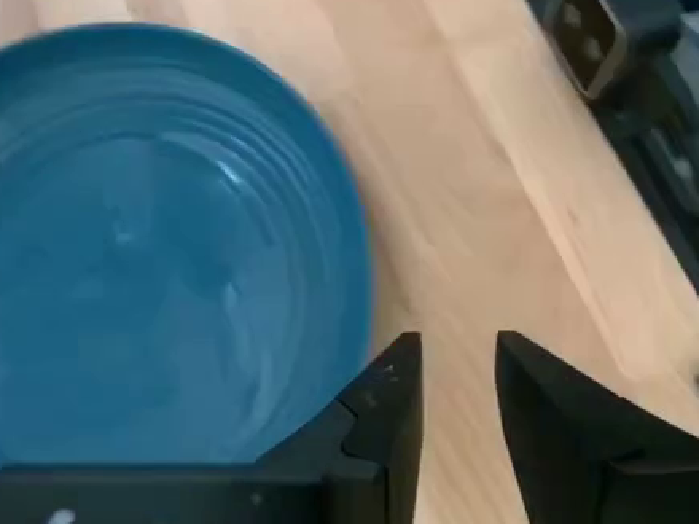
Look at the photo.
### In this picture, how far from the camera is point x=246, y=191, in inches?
9.7 inches.

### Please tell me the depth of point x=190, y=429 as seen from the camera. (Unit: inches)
9.0 inches.

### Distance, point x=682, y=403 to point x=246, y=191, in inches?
8.2 inches.

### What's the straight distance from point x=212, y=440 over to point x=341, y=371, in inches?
2.4 inches.

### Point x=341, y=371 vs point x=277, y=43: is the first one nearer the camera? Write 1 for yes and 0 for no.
1

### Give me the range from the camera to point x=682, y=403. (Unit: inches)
7.5 inches.

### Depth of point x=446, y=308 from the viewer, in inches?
8.6 inches.

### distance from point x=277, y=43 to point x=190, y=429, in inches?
7.3 inches.

